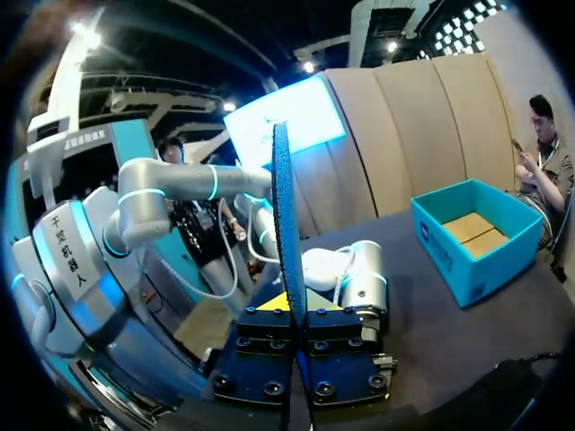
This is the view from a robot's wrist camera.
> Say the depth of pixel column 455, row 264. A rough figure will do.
1 foot
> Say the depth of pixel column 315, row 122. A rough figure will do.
5 feet
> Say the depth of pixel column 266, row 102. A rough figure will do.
5 feet
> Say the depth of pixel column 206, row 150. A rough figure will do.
8 feet
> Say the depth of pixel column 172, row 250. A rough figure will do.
7 feet
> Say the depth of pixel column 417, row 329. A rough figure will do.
1 foot
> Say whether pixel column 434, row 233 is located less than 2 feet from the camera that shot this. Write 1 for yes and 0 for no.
1
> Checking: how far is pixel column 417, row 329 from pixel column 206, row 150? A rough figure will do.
10 feet
